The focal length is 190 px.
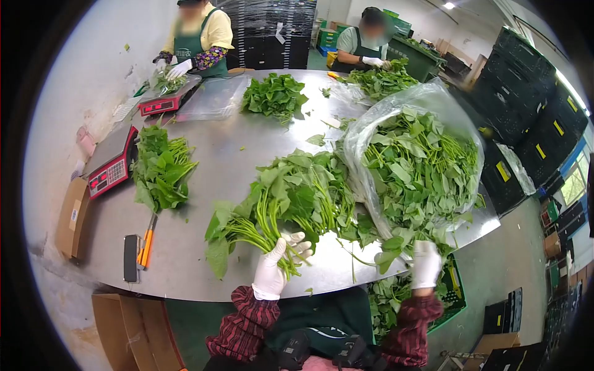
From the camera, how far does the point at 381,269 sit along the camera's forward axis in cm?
48.4

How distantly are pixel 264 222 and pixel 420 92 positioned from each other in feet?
2.142

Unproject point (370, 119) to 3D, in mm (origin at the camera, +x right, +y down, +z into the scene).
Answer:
(187, -252, 576)

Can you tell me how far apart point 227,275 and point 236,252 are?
0.071 metres

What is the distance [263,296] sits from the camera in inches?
12.13

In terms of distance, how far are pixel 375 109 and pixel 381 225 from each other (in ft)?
1.242

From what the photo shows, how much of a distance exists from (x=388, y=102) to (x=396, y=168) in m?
0.249

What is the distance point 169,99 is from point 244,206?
0.876 m

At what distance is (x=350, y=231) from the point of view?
1.811 ft

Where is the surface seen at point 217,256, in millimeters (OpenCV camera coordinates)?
(-194, 124, 333)

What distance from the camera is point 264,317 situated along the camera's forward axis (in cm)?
29.8

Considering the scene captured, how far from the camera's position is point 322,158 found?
581 millimetres

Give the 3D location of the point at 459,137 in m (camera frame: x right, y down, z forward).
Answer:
(0.572, -0.227, 0.557)

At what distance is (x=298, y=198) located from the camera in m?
0.479

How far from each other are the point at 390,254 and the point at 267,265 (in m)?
0.378

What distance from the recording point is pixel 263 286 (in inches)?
12.40

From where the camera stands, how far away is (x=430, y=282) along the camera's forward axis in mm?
308

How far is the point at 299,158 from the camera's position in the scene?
503mm
